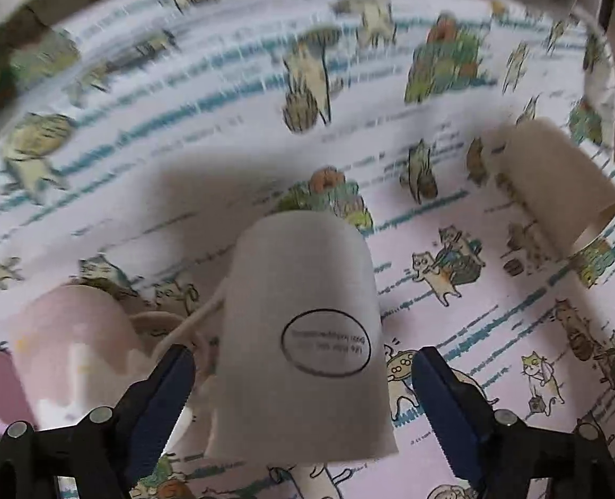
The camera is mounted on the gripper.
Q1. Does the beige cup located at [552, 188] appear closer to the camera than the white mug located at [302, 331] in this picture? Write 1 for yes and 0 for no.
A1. 0

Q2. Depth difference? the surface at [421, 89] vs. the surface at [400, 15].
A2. 48 millimetres

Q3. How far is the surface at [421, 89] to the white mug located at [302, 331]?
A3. 163 millimetres

